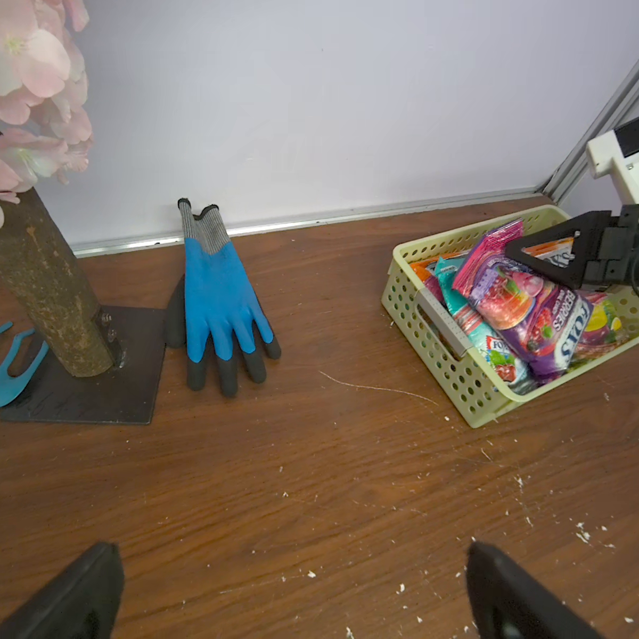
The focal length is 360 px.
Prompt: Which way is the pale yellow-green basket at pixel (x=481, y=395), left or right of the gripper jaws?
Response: right

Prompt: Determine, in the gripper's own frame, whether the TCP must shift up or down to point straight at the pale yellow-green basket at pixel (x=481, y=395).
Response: down

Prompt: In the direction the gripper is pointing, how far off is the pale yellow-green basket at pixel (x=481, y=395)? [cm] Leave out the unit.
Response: 24.8

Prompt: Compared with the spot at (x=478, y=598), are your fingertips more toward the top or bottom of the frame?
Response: top

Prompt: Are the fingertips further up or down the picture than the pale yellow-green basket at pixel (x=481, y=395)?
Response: down

